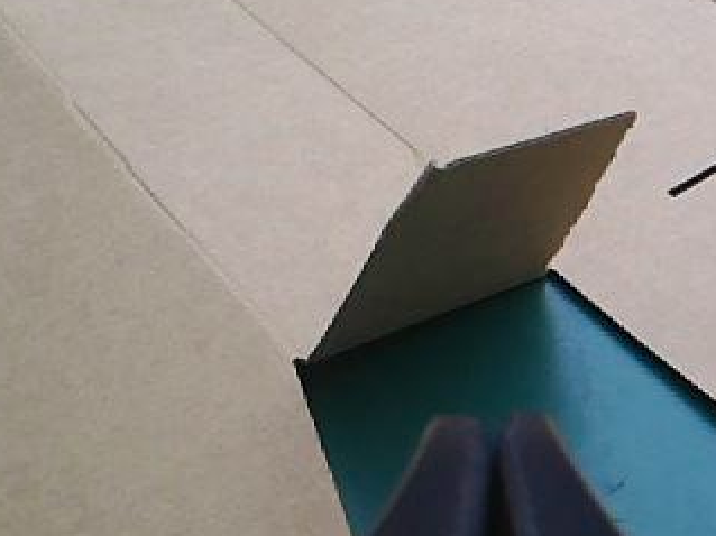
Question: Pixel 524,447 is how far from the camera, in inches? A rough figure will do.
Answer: 4 inches

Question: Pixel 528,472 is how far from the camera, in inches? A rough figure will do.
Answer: 4 inches

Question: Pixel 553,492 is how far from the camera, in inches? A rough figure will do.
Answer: 4 inches

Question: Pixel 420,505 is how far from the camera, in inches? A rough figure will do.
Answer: 4 inches

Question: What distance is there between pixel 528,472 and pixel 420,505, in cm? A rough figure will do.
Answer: 1 centimeter

